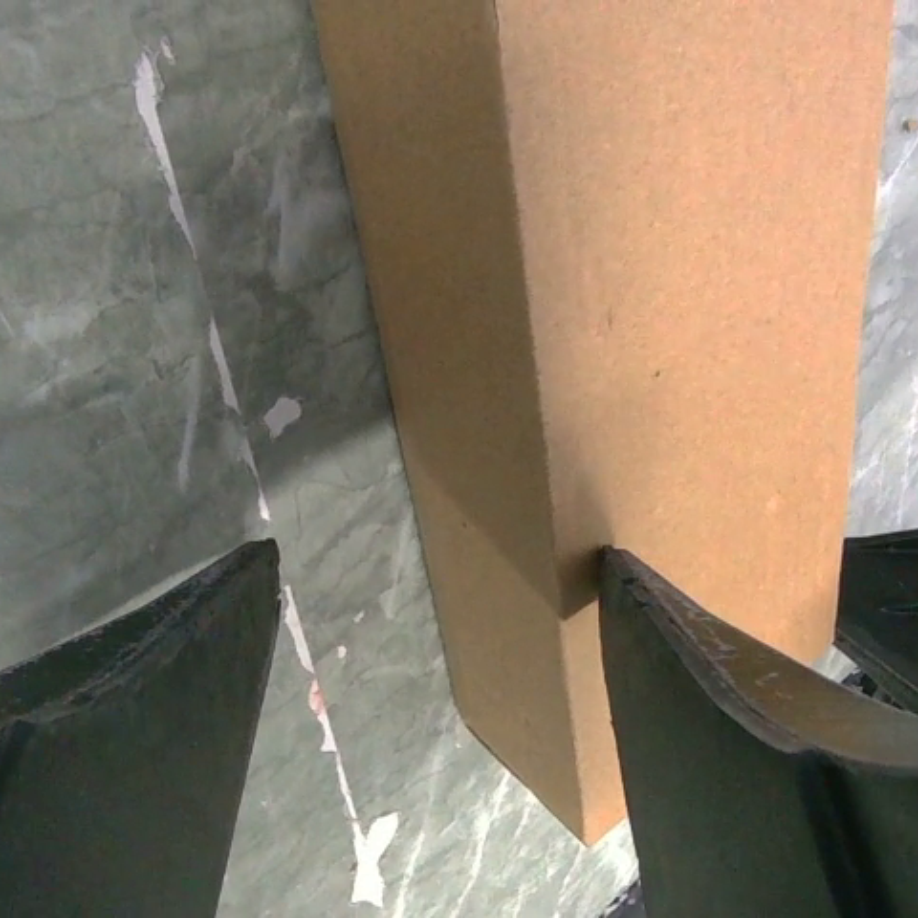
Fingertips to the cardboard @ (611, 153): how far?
I estimate 7.4 cm.
